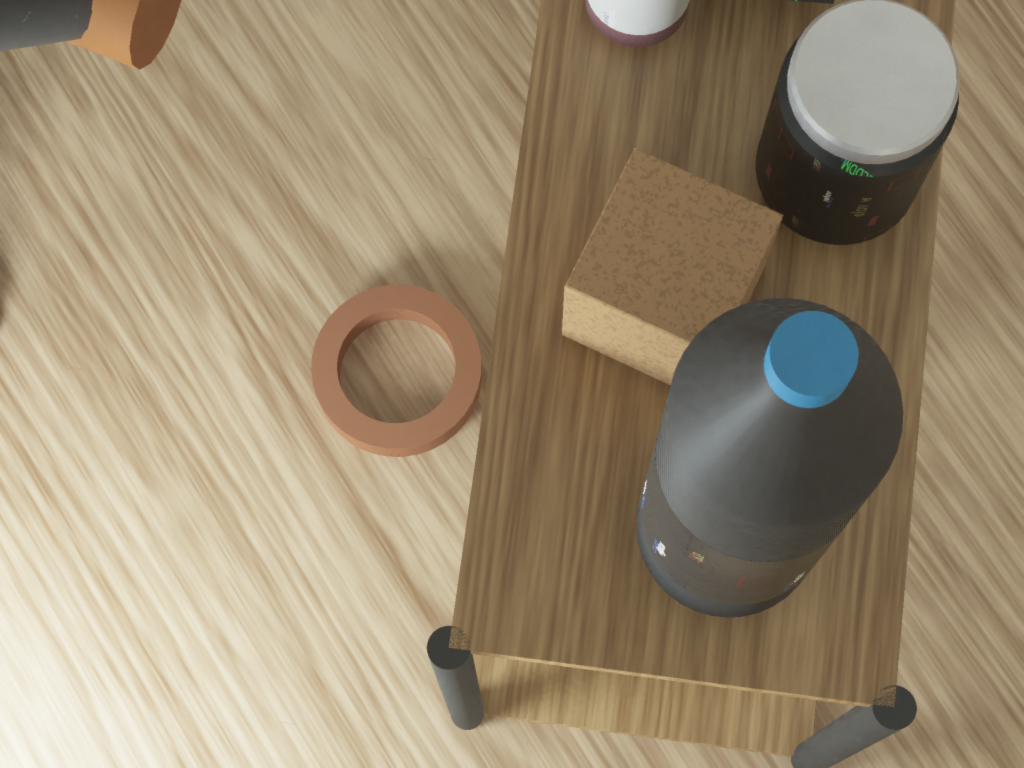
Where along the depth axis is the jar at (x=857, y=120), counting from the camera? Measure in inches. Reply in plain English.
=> I'd estimate 35.9 inches.
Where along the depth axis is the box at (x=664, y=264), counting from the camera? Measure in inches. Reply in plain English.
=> I'd estimate 37.0 inches.
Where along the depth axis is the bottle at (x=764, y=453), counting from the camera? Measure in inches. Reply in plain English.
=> I'd estimate 28.7 inches.
